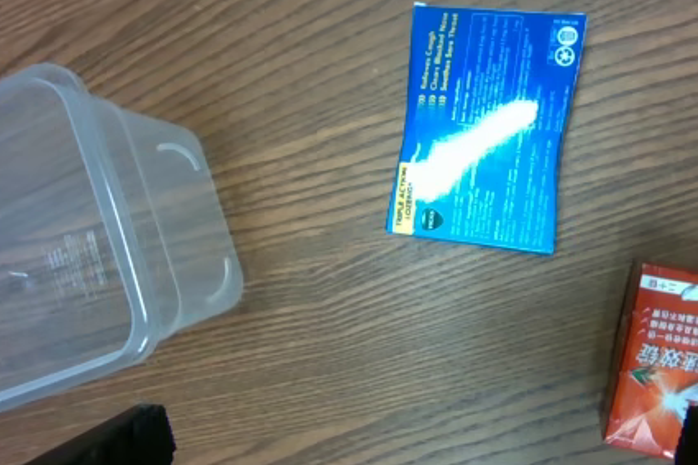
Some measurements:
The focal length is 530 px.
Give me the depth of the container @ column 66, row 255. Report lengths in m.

Around 0.340 metres

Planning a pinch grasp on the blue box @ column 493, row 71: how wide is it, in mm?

Around 73 millimetres

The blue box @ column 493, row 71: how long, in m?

Around 0.109 metres

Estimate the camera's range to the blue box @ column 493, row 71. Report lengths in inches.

Around 9.8 inches

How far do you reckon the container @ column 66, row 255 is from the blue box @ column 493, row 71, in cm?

Around 29.1 centimetres

